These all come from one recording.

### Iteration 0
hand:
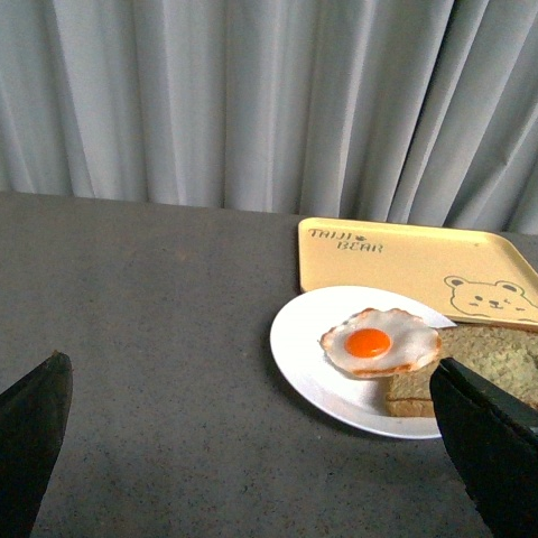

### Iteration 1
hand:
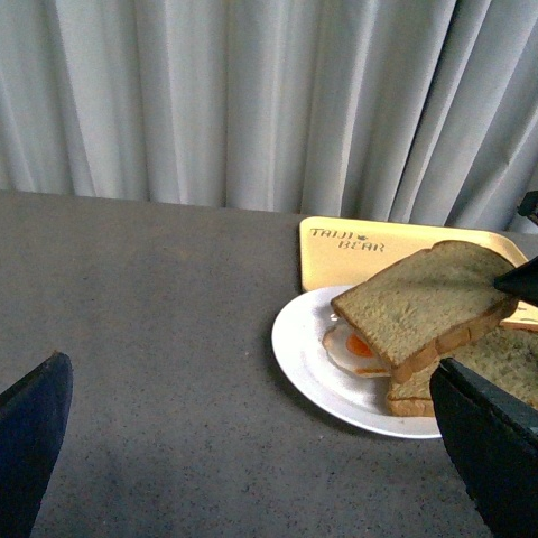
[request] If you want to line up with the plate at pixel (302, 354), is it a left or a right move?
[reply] Right.
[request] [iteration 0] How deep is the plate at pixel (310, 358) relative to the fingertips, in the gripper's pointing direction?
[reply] 10.3 inches.
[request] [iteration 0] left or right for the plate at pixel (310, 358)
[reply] Right.
